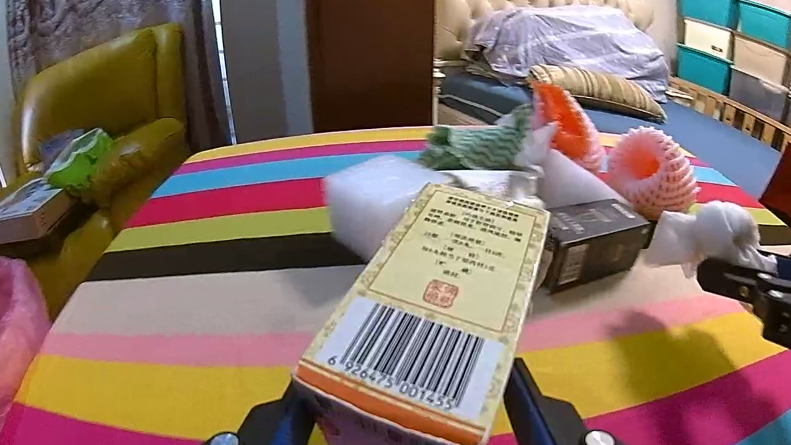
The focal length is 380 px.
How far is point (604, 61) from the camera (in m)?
1.552
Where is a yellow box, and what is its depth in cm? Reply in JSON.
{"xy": [402, 379], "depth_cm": 9.0}
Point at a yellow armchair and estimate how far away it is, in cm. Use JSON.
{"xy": [122, 85], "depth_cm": 98.5}
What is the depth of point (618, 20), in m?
1.584
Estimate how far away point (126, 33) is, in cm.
101.7
